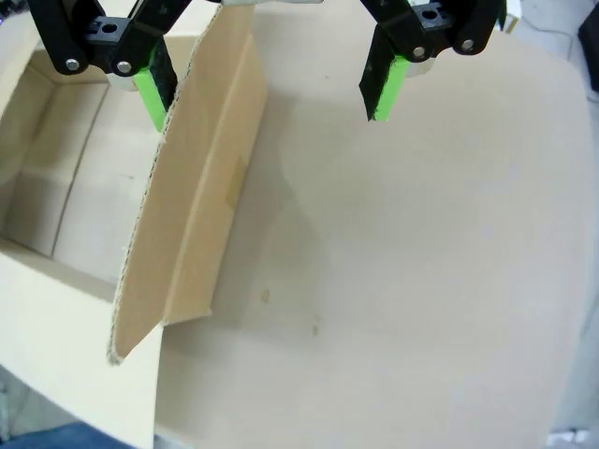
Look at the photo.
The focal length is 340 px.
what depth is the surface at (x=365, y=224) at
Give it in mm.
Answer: The surface at (x=365, y=224) is at a depth of 328 mm.
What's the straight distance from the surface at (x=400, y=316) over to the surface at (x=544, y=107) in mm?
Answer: The vector from the surface at (x=400, y=316) to the surface at (x=544, y=107) has a length of 321 mm.
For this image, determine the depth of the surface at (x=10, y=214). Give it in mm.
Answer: From the look of it, the surface at (x=10, y=214) is 367 mm from the camera.
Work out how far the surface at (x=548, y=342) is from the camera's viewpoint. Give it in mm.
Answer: Along the camera's viewing axis, the surface at (x=548, y=342) is 287 mm out.
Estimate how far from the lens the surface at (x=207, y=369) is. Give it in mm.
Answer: The camera is separated from the surface at (x=207, y=369) by 314 mm.
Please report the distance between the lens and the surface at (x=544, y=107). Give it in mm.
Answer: Seen from the camera, the surface at (x=544, y=107) lies at a depth of 336 mm.
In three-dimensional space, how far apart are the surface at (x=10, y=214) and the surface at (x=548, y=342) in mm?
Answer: Between the surface at (x=10, y=214) and the surface at (x=548, y=342), the distance is 715 mm.
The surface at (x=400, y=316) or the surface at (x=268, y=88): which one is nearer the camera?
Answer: Of the surface at (x=268, y=88) and the surface at (x=400, y=316), the one nearer the lens is the surface at (x=400, y=316).
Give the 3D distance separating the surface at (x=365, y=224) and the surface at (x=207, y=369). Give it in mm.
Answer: The real-world distance between the surface at (x=365, y=224) and the surface at (x=207, y=369) is approximately 217 mm.
